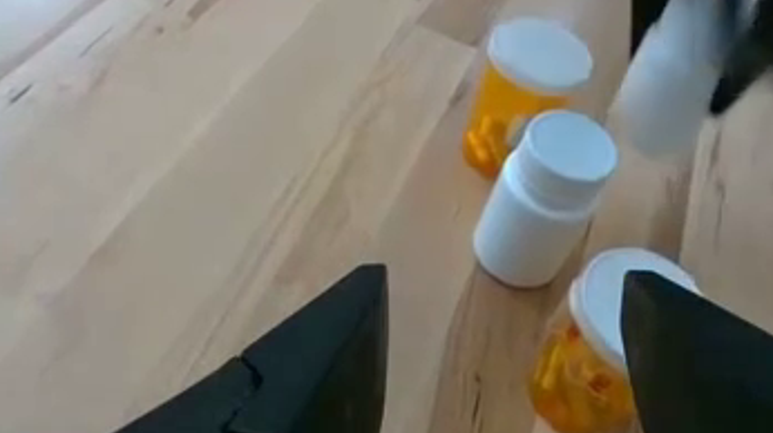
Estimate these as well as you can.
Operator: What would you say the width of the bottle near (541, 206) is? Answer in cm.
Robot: About 3.8 centimeters
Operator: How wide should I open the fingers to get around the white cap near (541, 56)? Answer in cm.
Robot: About 4.6 centimeters
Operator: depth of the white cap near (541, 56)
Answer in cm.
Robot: About 31.0 centimeters
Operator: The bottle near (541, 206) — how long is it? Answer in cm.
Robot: About 7.5 centimeters
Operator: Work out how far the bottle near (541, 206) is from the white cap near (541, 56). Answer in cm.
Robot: About 7.3 centimeters
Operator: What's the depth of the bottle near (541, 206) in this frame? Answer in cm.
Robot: About 27.4 centimeters
